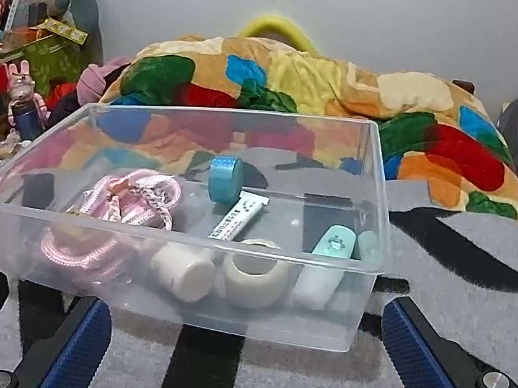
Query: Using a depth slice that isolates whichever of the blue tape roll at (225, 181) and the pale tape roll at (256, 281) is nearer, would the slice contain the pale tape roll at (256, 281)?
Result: Yes
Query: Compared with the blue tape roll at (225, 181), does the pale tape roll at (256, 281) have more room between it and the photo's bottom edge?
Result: No
